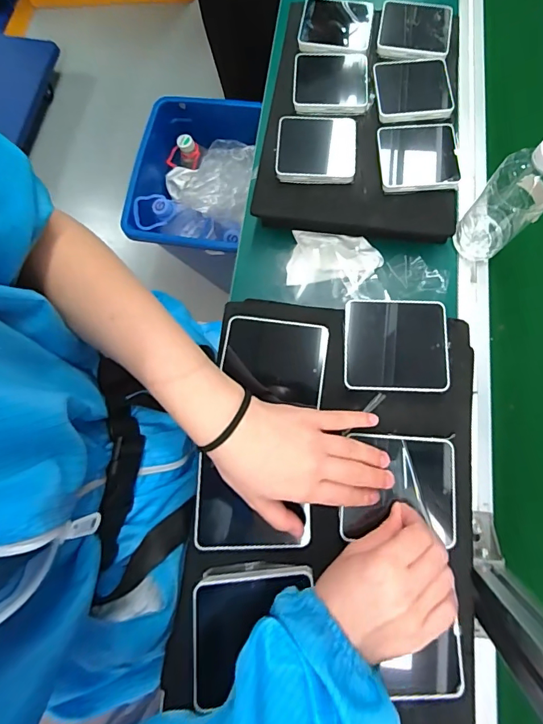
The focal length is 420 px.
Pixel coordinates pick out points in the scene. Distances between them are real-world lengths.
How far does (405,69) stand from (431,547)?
545 mm

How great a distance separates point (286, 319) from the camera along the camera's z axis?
1.374 feet

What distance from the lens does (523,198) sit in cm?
42.4

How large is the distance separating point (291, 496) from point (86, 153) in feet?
5.54

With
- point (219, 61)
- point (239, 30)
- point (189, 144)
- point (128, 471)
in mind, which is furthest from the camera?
point (219, 61)

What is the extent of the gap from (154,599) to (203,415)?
16.3 cm

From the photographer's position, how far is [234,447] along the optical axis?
0.34 metres

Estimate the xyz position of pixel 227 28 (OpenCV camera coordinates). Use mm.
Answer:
(-139, -993, 1084)

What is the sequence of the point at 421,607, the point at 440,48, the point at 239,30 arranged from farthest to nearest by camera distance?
the point at 239,30 → the point at 440,48 → the point at 421,607

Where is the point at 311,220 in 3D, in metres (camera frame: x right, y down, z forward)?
(0.051, -0.181, 0.500)

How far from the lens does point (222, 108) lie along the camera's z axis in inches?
31.26

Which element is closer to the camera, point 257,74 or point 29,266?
point 29,266

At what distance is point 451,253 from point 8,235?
0.48 metres

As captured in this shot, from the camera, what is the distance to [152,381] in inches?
13.06

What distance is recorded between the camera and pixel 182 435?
43.6cm

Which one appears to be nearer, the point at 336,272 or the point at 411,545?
the point at 411,545

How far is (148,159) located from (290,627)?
0.86 metres

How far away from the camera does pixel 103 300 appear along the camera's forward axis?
0.32 m

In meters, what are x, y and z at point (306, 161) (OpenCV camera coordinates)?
(0.042, -0.249, 0.474)

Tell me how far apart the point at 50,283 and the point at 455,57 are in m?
0.60

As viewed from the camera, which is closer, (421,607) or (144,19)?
(421,607)

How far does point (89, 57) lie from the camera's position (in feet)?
5.13

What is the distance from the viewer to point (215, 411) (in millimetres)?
338
